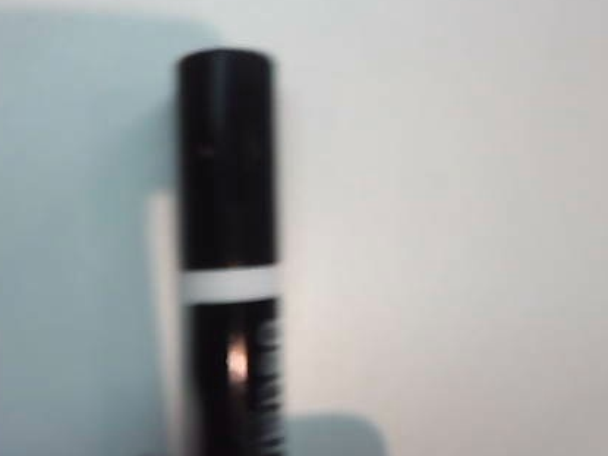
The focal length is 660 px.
Seen from the camera, point (504, 68) lies at a depth of 116 mm.
The range from the camera to point (100, 251) is 102 mm.
The camera is separated from point (388, 189) by 111 mm.
From the look of it, point (312, 329) is 108 mm from the camera.
From the lens, point (561, 402) is about 116 mm away.
The distance from the camera to point (161, 176) is 104 mm.
The segment joining point (161, 176) and point (312, 329) has a length of 34 mm.
